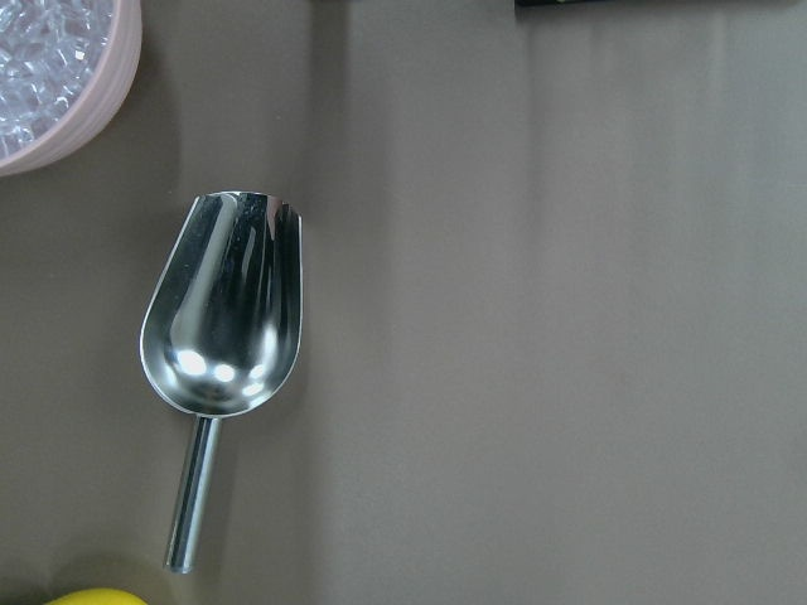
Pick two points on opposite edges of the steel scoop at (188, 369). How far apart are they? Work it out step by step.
Real size ~ 8.3 cm
Opposite edges: (140, 350), (266, 401)
Size in the image = sqrt((266 - 140)**2 + (401 - 350)**2) = 136 px
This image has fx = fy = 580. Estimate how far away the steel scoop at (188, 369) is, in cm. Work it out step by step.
Distance from the camera = focal length * real size / size in the image = 580 * 8.3 / 136 = 35.4 cm
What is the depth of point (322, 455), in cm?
40.3
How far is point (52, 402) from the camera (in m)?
0.401
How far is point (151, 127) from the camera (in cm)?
39.5
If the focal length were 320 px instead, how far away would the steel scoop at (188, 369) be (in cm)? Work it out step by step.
Distance from the camera = focal length * real size / size in the image = 320 * 8.3 / 136 = 19.5 cm
